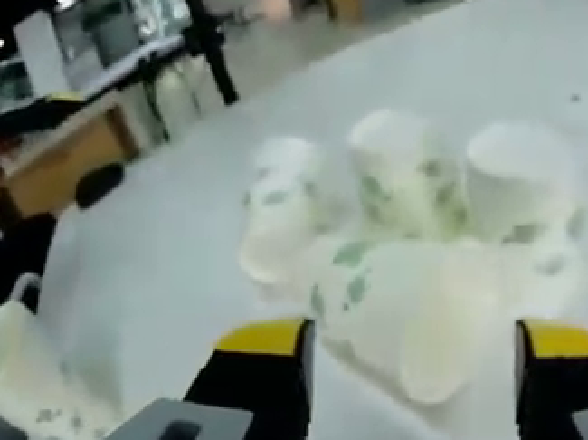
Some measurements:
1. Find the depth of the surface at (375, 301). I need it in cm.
14.6
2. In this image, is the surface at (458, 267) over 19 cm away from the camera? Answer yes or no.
no
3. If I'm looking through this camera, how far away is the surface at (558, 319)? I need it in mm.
153
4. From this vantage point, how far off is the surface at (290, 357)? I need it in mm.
95
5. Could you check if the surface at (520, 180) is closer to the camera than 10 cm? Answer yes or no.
no
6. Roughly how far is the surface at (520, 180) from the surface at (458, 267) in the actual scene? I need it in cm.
4.4
